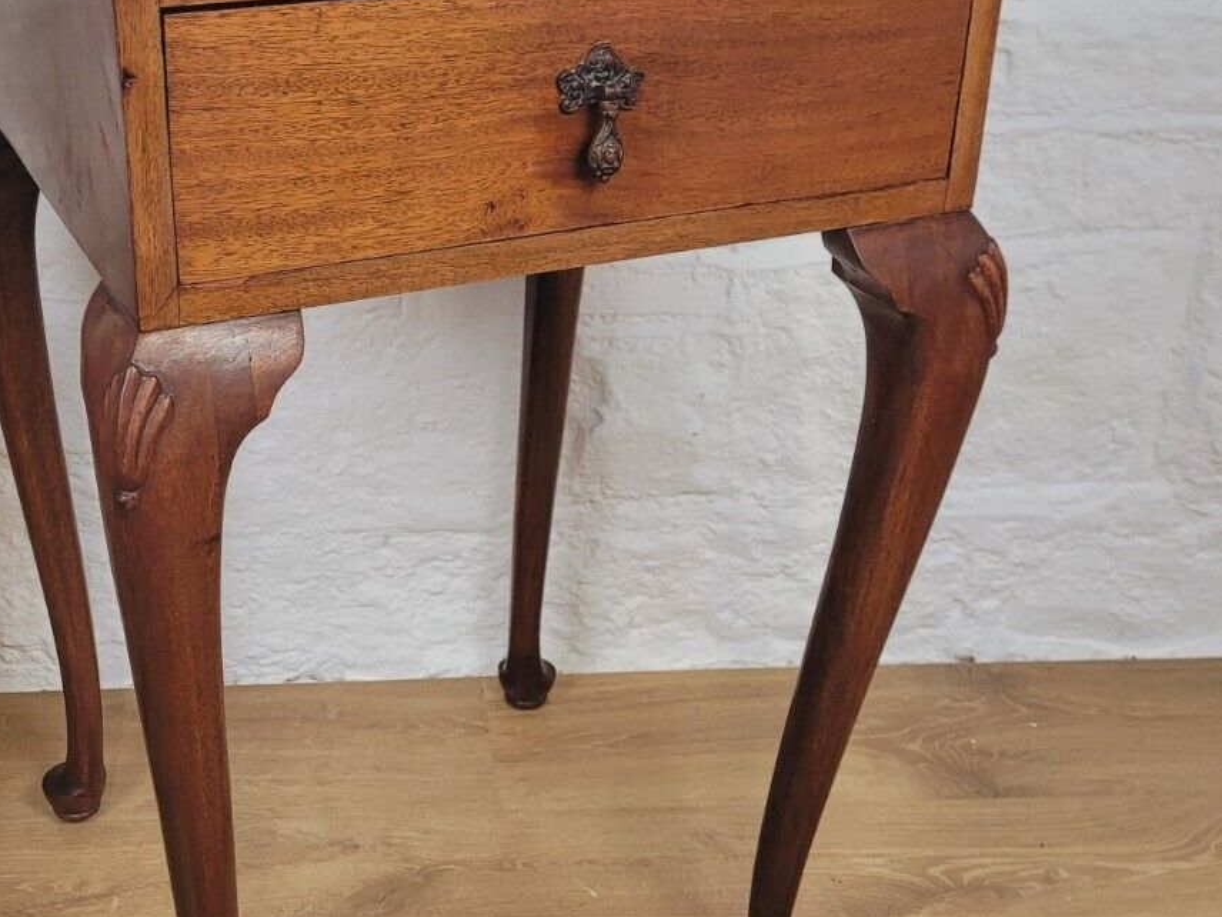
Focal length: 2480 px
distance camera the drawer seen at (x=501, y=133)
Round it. 110 centimetres
